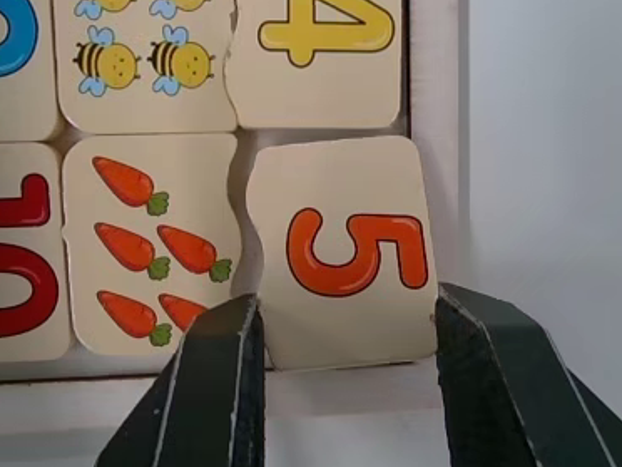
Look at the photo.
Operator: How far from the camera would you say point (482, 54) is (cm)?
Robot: 11.0 cm
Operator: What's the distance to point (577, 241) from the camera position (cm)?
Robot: 11.5 cm
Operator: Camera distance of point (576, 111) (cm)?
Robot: 11.3 cm
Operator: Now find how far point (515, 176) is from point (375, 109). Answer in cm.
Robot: 2.7 cm
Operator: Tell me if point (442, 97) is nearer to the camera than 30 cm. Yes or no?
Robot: Yes
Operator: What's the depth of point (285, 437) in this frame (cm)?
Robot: 11.4 cm
